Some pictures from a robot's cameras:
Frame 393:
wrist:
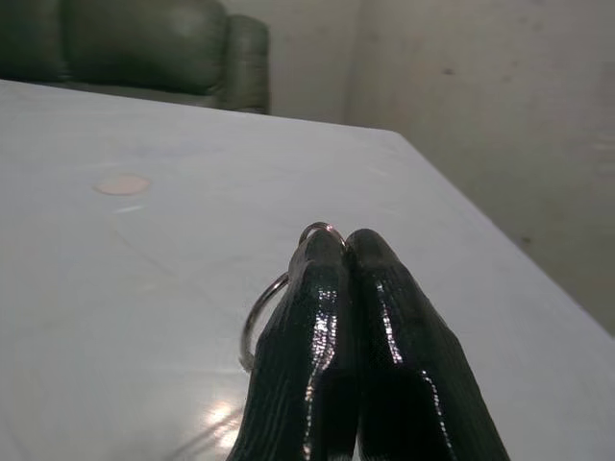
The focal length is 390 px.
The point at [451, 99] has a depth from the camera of 80.3 centimeters.
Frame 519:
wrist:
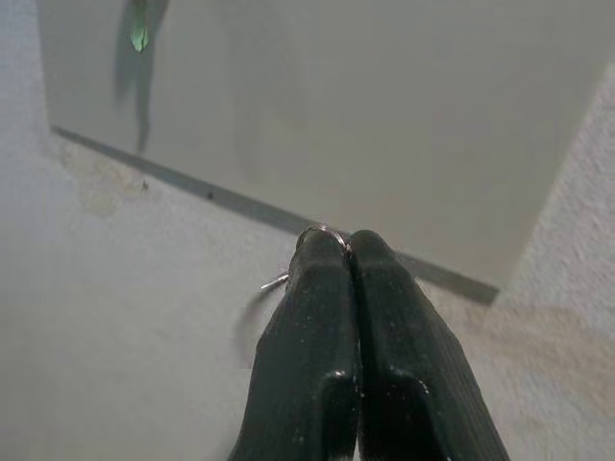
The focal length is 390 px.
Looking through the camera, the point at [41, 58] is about 26.4 centimeters away.
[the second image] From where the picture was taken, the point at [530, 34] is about 13.8 centimeters away.
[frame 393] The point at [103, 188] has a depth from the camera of 36.9 centimeters.
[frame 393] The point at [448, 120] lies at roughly 80.7 centimeters from the camera.
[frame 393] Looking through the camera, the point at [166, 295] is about 24.5 centimeters away.
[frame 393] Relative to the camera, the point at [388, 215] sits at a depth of 39.8 centimeters.
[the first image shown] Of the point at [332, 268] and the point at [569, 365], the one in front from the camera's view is the point at [332, 268].
